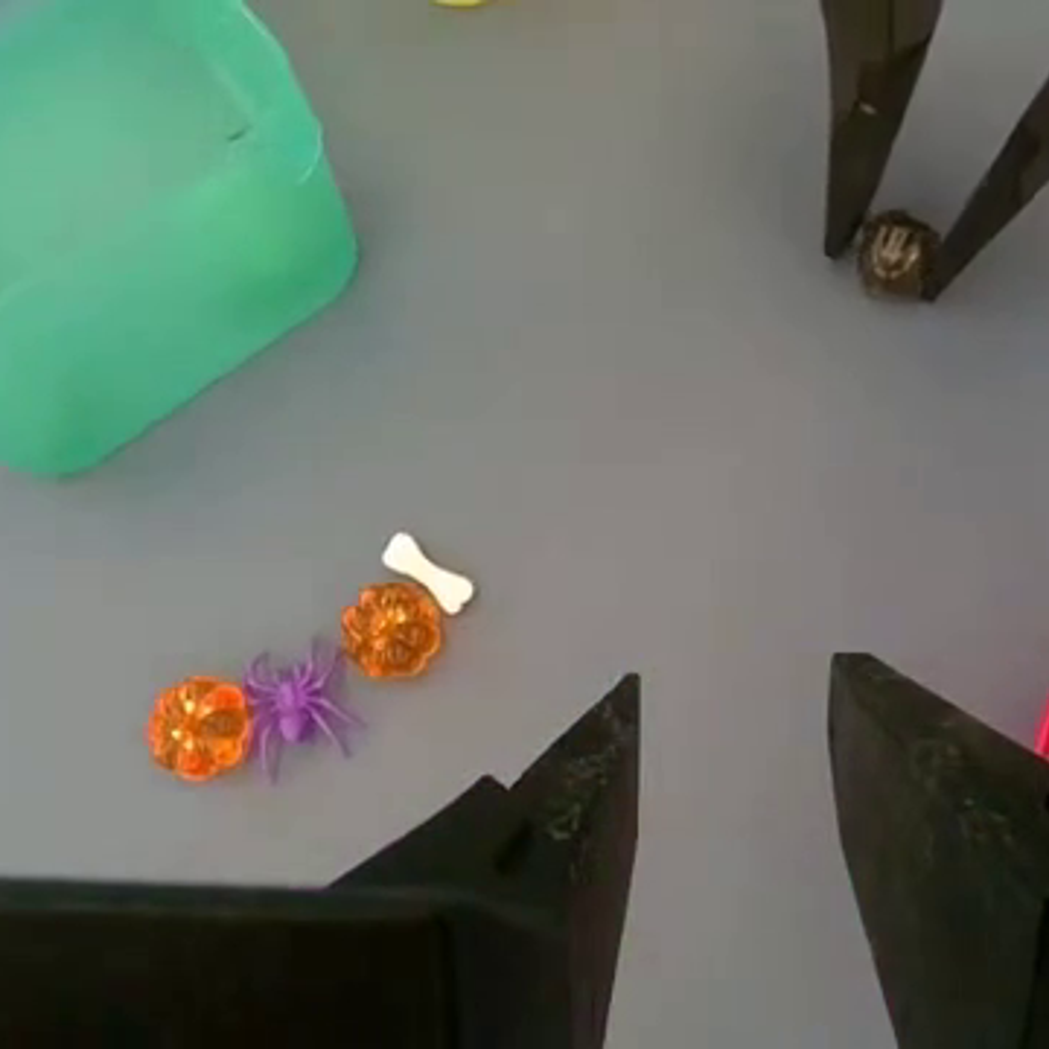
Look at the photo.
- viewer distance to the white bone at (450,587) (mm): 231
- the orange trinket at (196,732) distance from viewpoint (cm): 21.9
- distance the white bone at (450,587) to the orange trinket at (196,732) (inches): 2.6
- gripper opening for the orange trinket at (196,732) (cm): 2.4
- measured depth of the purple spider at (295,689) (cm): 22.4
